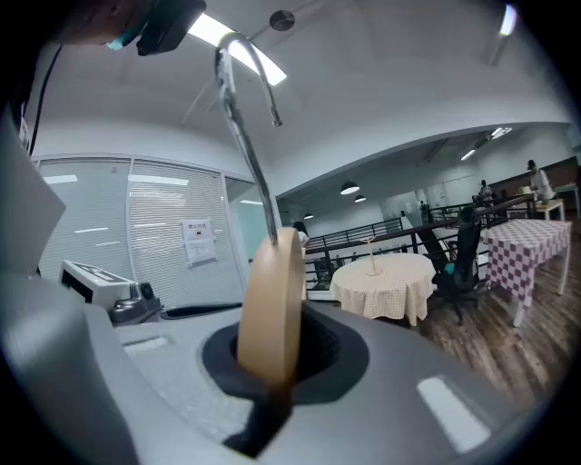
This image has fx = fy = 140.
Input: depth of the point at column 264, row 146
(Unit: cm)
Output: 274.5
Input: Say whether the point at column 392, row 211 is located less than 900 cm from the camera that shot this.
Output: yes
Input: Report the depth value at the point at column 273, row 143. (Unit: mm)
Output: 2739
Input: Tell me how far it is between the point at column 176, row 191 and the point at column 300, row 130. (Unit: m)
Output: 2.418
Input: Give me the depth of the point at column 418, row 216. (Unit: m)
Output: 5.795
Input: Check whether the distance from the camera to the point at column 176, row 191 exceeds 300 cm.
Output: no
